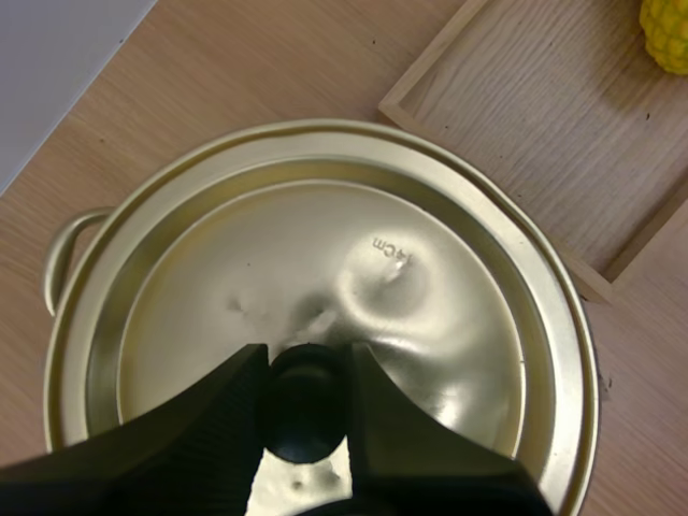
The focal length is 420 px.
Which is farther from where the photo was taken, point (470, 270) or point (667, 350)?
point (667, 350)

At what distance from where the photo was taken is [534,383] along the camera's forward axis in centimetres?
13.2

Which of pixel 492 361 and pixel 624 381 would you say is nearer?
pixel 492 361

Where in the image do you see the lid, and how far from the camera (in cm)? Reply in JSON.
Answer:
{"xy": [410, 268], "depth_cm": 13.8}

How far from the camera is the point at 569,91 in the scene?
22.9cm

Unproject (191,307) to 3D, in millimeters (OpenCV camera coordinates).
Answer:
(-55, 18, 142)

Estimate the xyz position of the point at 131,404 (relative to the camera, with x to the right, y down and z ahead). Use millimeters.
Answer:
(-75, 51, 141)

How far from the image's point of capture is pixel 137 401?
0.142 metres

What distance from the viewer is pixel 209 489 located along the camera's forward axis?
0.082 m

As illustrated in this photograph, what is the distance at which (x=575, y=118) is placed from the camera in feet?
0.752

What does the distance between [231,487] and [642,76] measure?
275 mm

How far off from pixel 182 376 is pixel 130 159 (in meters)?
0.164

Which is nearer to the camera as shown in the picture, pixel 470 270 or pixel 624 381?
pixel 470 270

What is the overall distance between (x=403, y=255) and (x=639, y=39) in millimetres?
205

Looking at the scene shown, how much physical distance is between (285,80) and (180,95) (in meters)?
0.064

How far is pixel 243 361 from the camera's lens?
4.27 inches

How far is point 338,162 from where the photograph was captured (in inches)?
5.23

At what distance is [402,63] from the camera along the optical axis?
0.794 ft
